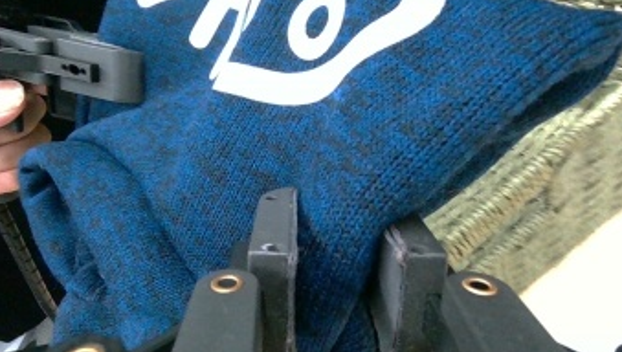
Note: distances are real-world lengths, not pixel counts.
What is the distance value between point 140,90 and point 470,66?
15.5cm

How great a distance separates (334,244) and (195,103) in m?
0.108

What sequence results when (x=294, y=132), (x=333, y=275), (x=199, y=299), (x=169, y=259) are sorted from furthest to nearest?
(x=169, y=259) > (x=294, y=132) > (x=333, y=275) > (x=199, y=299)

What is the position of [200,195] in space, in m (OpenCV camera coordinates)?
(-0.038, 0.007, 0.137)

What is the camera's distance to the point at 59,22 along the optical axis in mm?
228

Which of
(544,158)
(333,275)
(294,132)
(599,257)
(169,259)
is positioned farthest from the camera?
(599,257)

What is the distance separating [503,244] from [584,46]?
151 mm

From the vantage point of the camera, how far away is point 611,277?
0.249 meters

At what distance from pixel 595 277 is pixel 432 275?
0.779 feet

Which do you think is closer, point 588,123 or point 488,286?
point 488,286

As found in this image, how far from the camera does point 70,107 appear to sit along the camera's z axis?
21.9 cm

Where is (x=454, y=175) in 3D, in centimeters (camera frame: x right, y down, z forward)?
(3.3, 0.0, 9.6)

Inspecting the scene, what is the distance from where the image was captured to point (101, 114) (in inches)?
8.02

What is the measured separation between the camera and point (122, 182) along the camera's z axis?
0.552ft

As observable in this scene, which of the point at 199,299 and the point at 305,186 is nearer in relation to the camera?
the point at 199,299

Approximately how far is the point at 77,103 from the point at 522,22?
0.710 feet

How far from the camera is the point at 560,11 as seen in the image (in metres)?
0.082

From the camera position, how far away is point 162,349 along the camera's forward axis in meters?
0.066

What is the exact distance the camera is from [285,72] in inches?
5.09

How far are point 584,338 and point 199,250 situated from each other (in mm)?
233

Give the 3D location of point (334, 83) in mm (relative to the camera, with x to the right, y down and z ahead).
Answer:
(6, -25, 109)

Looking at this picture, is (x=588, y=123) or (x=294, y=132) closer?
(x=294, y=132)

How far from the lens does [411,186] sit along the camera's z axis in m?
0.084
